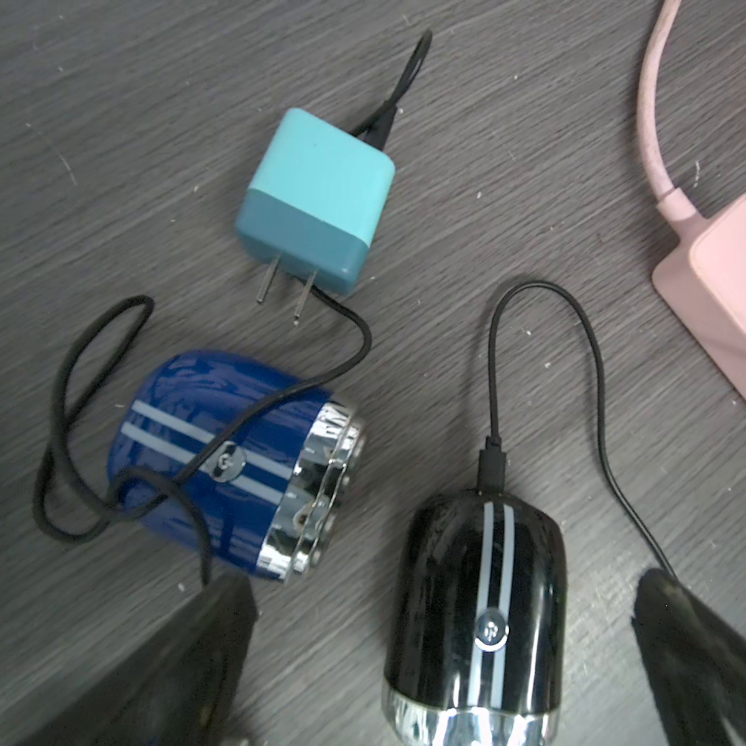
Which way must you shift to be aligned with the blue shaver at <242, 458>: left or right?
Left.
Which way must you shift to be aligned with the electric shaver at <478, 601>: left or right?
Right.
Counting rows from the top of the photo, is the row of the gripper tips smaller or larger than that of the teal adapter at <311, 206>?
Larger.
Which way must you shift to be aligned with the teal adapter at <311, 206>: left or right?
Left.
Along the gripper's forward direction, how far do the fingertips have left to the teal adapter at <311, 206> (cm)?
About 7.6 cm.
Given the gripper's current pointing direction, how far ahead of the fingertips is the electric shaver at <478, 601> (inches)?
About 0.6 in.
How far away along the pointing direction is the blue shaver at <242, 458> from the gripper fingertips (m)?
About 0.031 m.
